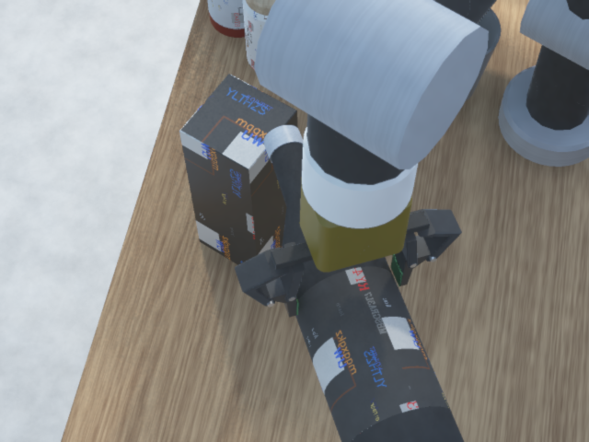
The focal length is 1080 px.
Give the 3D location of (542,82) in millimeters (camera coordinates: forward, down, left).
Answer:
(1033, -133, -237)

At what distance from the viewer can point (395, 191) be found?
61.7 cm

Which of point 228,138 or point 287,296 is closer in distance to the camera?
point 287,296

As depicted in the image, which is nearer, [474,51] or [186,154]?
[474,51]

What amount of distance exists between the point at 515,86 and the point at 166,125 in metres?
0.363

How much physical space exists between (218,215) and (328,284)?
0.255 meters

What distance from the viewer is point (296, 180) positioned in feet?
2.674

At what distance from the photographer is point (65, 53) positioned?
2.074 metres

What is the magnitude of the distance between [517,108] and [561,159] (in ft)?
0.223

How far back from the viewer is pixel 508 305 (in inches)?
40.15

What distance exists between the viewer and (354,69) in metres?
0.526

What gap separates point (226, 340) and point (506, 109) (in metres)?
0.366

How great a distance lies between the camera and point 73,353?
1.770 m

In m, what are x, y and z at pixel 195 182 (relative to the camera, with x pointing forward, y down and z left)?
(0.951, -0.034, 0.087)

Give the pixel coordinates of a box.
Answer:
(236, 170)

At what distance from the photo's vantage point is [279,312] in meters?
1.019

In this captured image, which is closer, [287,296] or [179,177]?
[287,296]

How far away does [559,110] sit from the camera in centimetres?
104.8
